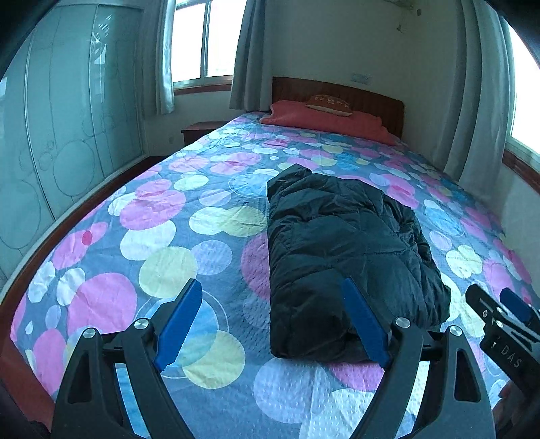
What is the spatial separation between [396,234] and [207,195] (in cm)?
41.2

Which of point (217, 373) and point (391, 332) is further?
point (217, 373)

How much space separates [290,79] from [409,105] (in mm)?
1031

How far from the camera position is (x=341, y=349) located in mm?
181

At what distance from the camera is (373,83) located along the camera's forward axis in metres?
1.238

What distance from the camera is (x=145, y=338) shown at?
6.2cm

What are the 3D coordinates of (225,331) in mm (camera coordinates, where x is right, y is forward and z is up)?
(-57, 232, -132)

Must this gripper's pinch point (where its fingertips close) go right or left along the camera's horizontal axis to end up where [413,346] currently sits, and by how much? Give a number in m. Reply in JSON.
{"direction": "right", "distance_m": 0.052}

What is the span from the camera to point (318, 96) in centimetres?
124.4

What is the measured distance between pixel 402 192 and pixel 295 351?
0.631 metres

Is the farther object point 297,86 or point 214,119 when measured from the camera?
point 214,119

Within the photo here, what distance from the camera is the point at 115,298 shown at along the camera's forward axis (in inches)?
9.33

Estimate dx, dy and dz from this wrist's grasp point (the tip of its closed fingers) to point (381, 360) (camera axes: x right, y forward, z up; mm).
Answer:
(44, -70, -19)

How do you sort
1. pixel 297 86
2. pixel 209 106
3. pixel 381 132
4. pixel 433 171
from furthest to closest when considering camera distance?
pixel 209 106, pixel 297 86, pixel 381 132, pixel 433 171

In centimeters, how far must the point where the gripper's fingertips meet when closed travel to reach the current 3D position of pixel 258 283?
17.5

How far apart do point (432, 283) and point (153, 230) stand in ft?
1.564

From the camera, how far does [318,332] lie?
0.574 feet

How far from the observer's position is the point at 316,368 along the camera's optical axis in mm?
198

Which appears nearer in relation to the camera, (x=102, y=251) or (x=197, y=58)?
(x=102, y=251)

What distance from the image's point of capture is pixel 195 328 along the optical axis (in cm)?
23.0

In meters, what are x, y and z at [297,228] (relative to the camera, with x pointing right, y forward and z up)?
(0.036, 0.280, -0.002)

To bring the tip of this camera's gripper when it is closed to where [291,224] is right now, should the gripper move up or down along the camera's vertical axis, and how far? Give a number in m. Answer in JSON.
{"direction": "up", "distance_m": 0.038}

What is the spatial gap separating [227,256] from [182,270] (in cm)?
7.8

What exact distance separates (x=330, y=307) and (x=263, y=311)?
4.44 inches

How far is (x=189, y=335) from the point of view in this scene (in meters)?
0.221

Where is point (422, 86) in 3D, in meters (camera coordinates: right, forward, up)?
(1.217, 1.039, 1.129)

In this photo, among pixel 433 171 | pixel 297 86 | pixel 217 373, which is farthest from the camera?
pixel 297 86
